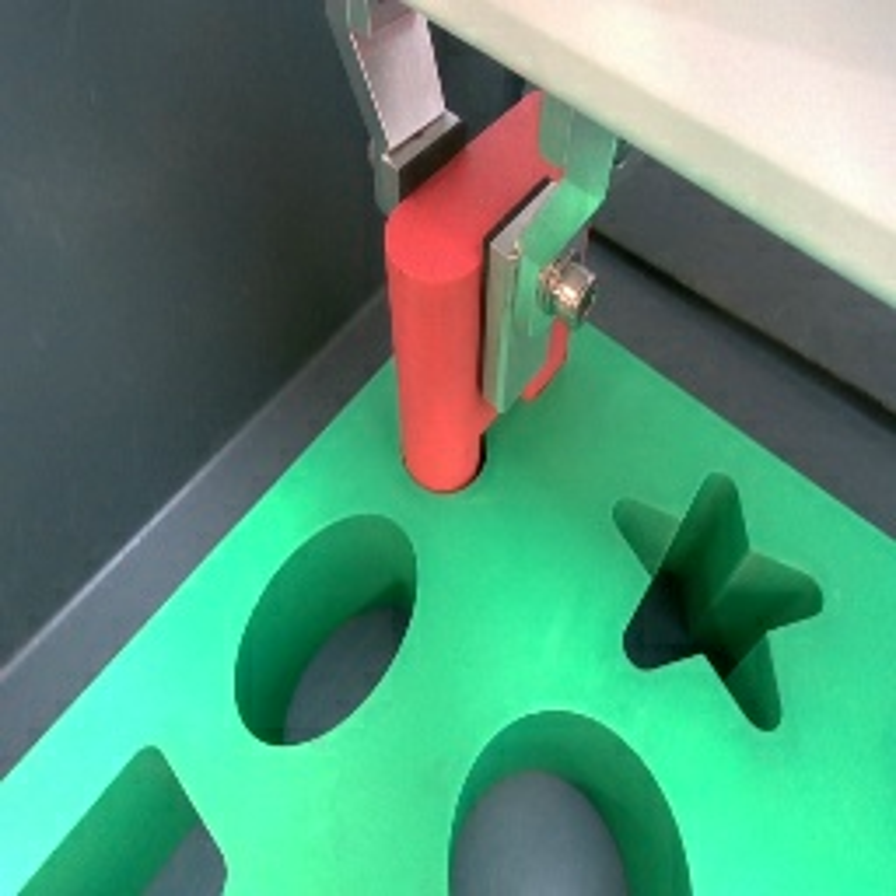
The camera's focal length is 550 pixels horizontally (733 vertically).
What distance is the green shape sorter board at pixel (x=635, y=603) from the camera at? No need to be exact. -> About 147 mm.
